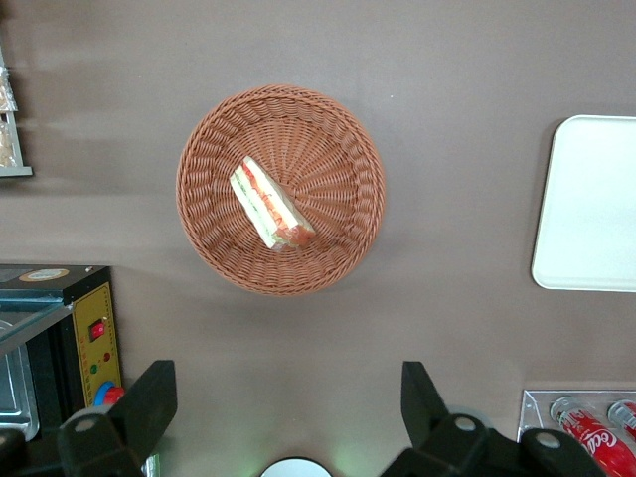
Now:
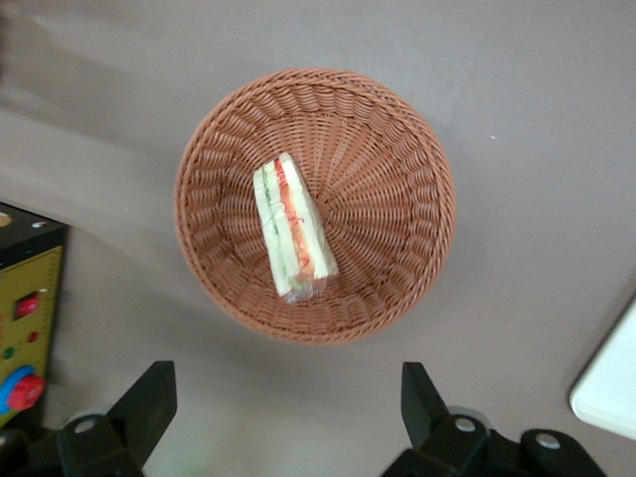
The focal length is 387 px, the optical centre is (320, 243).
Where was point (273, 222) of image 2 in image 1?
[251, 203]
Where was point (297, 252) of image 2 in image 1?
[273, 216]
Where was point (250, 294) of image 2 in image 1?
[257, 270]
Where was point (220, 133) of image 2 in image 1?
[196, 158]
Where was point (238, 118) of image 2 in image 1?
[206, 143]
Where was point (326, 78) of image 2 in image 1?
[255, 94]
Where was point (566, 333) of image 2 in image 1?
[507, 223]
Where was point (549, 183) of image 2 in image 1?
[445, 115]
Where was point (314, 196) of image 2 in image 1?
[278, 180]
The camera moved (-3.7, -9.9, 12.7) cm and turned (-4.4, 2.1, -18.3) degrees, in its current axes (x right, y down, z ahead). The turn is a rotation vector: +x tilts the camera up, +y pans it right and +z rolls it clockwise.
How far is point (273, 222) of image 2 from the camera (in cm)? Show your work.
In image 1: (251, 203)
Lens distortion: small
With the camera's turn undone = (251, 203) rotated by (4.4, -2.1, 18.3) degrees = (257, 150)
Disparity in y = 150 - 222 = -72 px
Pixels from centre = 150 - 243 = -93 px
Depth = (focal length * move down - pixels from centre * move ahead) / disparity = (387 * (-9.9) - (-93) * 12.7) / (-72) = (-3831.3 - (-1181.1)) / (-72) = -2650.2 / (-72) = 36.8 cm
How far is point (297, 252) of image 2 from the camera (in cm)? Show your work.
In image 1: (273, 216)
Lens distortion: small
With the camera's turn undone = (273, 216) rotated by (4.4, -2.1, 18.3) degrees = (274, 170)
Disparity in y = 170 - 252 = -82 px
Pixels from centre = 170 - 243 = -73 px
Depth = (focal length * move down - pixels from centre * move ahead) / disparity = (387 * (-9.9) - (-73) * 12.7) / (-82) = (-3831.3 - (-927.1)) / (-82) = -2904.2 / (-82) = 35.4 cm
